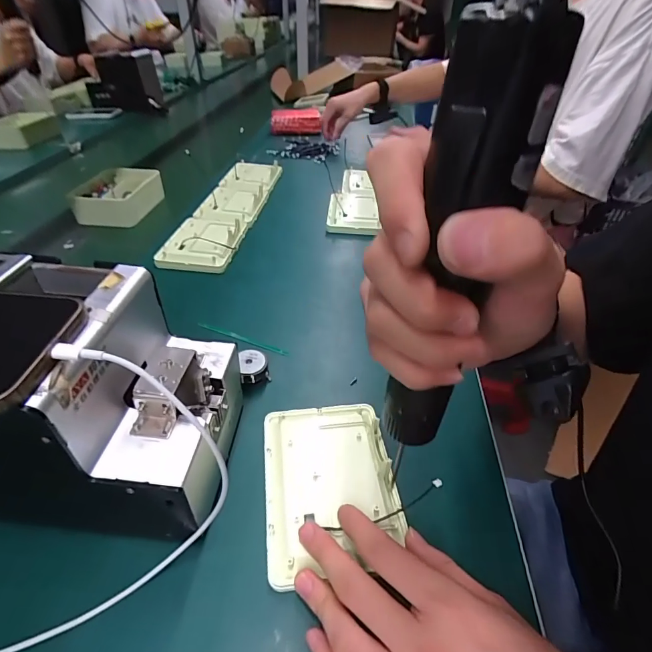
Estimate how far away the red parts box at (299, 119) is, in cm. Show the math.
Edge pixels: (270, 121), (321, 121)
Real span: about 13.8 cm
Span in pixels = 321 - 270 = 51 px
Focal length: about 380 px
Distance from the camera = focal length * real span / span in pixels = 380 * 13.8 / 51 = 102.8 cm
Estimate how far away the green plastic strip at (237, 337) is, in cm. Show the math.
Edge pixels: (198, 323), (287, 355)
Real span: about 10.6 cm
Span in pixels = sqrt((287 - 198)^2 + (355 - 323)^2) = 95 px
Distance from the camera = focal length * real span / span in pixels = 380 * 10.6 / 95 = 42.4 cm
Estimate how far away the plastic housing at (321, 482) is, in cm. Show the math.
Edge pixels: (293, 409), (293, 590)
Real span: about 14.1 cm
Span in pixels = 590 - 409 = 181 px
Distance from the camera = focal length * real span / span in pixels = 380 * 14.1 / 181 = 29.6 cm
